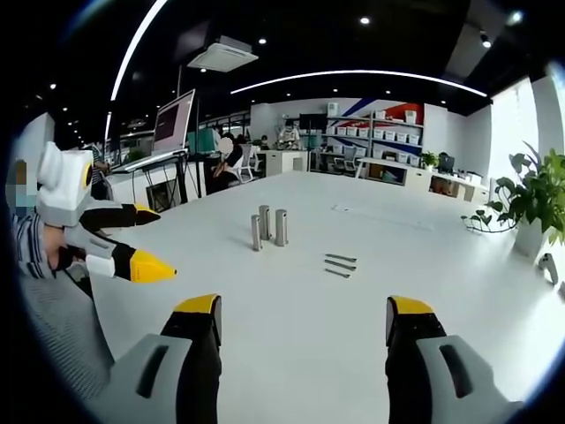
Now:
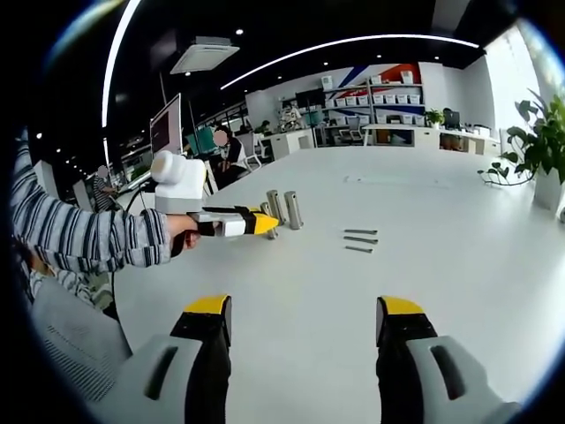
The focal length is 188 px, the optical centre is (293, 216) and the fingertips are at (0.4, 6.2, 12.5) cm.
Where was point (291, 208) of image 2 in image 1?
[280, 225]
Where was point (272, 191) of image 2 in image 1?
[264, 206]
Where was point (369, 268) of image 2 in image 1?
[346, 292]
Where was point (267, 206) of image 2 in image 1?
[257, 219]
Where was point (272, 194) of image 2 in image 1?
[264, 209]
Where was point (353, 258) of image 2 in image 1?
[331, 281]
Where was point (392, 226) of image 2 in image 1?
[371, 257]
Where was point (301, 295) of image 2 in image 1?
[280, 306]
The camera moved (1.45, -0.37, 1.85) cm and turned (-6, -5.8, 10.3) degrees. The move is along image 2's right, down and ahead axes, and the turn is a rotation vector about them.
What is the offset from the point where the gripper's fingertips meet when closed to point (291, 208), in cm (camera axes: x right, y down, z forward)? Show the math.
Match in image 1: (280, 225)
Lens distortion: small
With the camera's turn undone = (280, 225) rotated by (6, 5.8, -10.3) degrees = (299, 206)
Parallax in x = 299 − 291 = 8 px, too small to triangulate
Estimated depth ≈ 30.7 cm
Right of the camera = (x − centre x) × depth ÷ focal length = (291 − 293) × 30.7 ÷ 188 = -0.3 cm
Down from the camera = (y − centre y) × depth ÷ focal length = (208 − 216) × 30.7 ÷ 188 = -1.3 cm
Offset = (right, down, depth) − fingertips = (-0.3, -1.3, 30.7) − (0.4, 6.2, 12.5) = (-0.7, -7.5, 18.2) cm
Would closing now pinch that exact spot? no
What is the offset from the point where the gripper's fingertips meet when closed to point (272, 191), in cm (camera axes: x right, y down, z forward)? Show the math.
Match in image 1: (264, 206)
Lens distortion: small
With the camera's turn undone = (264, 206) rotated by (6, 5.8, -10.3) degrees = (280, 190)
Parallax in x = 280 − 272 = 8 px, too small to triangulate
Estimated depth ≈ 32.9 cm
Right of the camera ≈ -3.8 cm
Down from the camera ≈ -4.5 cm
Offset = (right, down, depth) − fingertips = (-3.8, -4.5, 32.9) − (0.4, 6.2, 12.5) = (-4.2, -10.7, 20.4) cm
Would closing now pinch that exact spot? no
